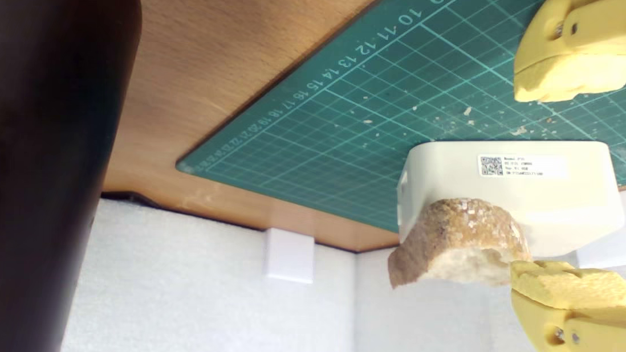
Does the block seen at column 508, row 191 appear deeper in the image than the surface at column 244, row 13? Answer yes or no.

yes

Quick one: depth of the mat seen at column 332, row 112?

30.0 cm

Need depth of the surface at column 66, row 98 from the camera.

11.2 cm

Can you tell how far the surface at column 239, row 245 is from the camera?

56.5 cm

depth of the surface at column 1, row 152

9.3 cm

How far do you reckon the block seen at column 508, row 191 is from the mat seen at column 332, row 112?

13.9 cm

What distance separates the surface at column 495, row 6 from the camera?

20.8 cm

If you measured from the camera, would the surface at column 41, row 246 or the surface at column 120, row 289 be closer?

the surface at column 41, row 246

